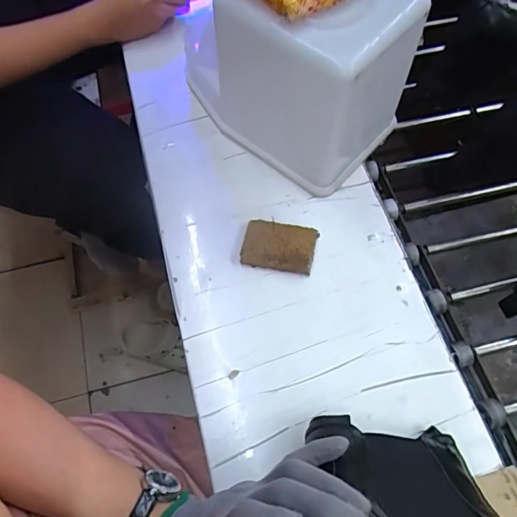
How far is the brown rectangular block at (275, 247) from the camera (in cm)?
45.3
